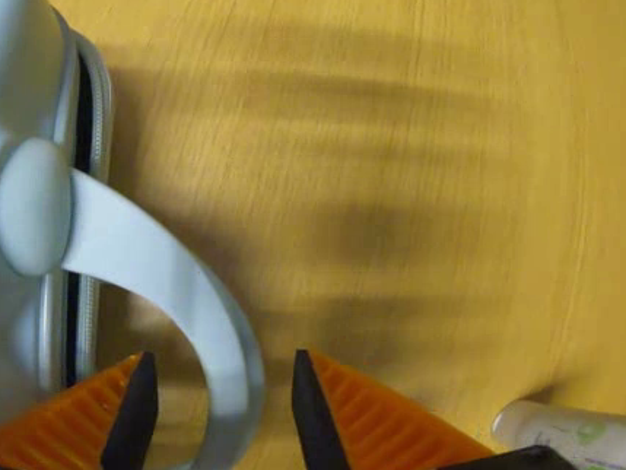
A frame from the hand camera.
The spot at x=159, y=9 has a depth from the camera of 8.5 inches.
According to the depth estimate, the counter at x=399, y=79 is 9.7 inches from the camera.
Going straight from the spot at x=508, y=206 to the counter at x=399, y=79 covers 4.1 inches.
